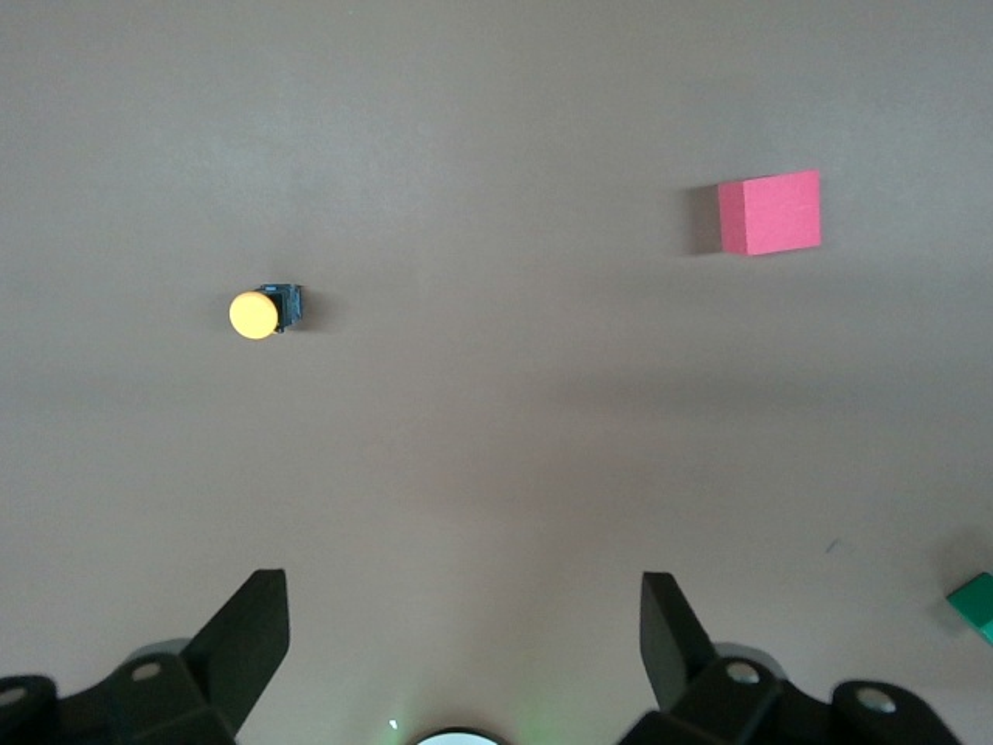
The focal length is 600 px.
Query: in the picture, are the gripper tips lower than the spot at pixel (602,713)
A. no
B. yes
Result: A
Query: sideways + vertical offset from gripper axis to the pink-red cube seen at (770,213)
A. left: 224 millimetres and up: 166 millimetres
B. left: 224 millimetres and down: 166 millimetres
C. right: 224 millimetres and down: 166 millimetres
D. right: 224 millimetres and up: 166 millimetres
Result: D
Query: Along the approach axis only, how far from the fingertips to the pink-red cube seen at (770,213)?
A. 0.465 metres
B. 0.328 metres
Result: B
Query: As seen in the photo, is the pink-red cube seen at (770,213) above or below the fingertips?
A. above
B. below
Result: A
